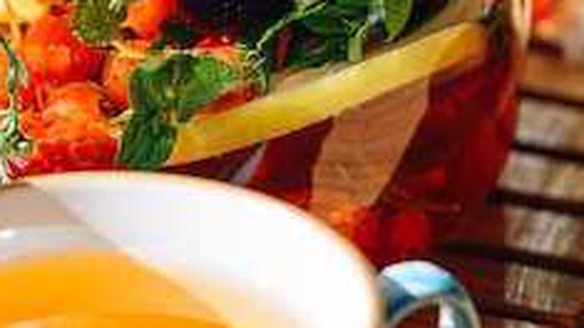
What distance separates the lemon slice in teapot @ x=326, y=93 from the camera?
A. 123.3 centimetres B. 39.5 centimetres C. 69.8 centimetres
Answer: C
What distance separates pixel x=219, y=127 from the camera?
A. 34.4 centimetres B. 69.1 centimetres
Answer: B
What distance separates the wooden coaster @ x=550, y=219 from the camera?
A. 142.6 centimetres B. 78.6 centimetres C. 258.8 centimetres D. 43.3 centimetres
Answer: B
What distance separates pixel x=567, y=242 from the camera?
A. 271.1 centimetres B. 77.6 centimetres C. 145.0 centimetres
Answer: B
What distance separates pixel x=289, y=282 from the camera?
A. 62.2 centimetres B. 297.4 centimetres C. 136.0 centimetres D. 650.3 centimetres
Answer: A
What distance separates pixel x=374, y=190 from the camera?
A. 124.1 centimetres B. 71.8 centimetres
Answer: B
